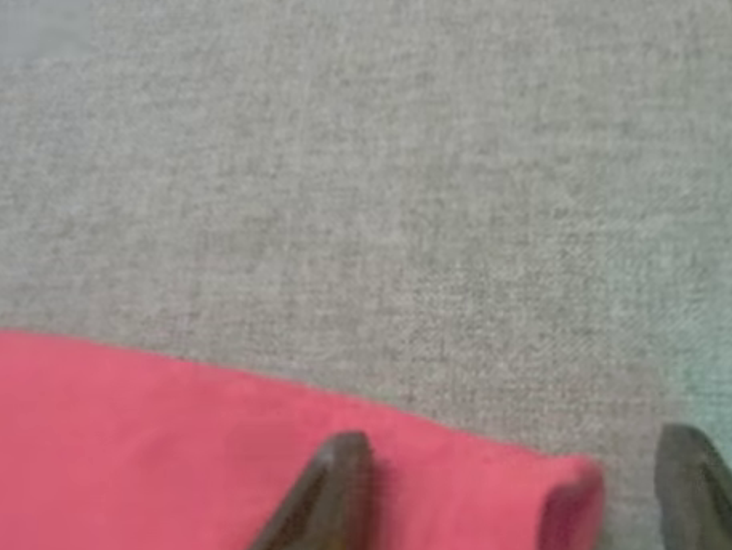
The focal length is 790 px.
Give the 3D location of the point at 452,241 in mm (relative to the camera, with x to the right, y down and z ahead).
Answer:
(13, -5, 124)

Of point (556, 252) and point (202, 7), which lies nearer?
point (556, 252)

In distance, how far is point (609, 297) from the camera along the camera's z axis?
110mm

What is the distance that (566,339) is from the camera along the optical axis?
10.8 cm

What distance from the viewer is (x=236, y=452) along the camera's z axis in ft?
0.361

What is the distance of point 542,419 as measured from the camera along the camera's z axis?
0.338ft

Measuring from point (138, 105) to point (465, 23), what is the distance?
0.210 ft

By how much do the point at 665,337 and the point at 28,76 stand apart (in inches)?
5.65

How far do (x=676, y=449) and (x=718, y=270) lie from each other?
31 mm

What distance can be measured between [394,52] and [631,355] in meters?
0.077

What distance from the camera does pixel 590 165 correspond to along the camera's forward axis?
0.124 metres

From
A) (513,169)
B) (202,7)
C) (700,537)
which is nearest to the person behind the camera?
(700,537)

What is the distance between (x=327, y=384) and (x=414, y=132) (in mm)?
48

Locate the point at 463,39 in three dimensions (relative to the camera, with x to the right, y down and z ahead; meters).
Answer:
(0.018, -0.042, 0.149)

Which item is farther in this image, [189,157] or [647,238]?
[189,157]

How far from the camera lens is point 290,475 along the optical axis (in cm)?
10.6

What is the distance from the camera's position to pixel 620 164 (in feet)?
0.402

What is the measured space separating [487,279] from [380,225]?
2.1 centimetres

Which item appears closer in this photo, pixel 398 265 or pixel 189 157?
pixel 398 265

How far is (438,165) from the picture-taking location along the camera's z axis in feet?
0.438

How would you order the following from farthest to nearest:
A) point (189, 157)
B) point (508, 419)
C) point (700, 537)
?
point (189, 157), point (508, 419), point (700, 537)

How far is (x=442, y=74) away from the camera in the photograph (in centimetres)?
14.6

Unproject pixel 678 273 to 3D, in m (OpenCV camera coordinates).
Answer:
(0.044, -0.001, 0.109)
